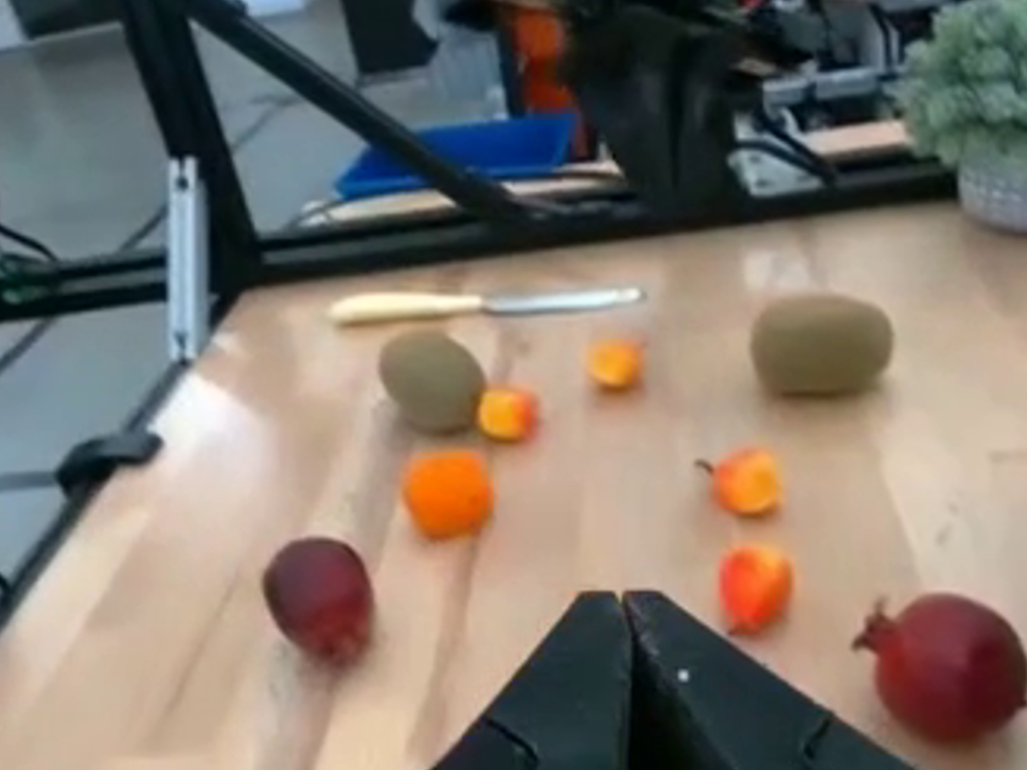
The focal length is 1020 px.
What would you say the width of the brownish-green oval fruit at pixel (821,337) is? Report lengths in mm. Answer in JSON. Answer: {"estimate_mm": 70}
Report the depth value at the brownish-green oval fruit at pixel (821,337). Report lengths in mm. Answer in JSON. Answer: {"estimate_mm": 508}
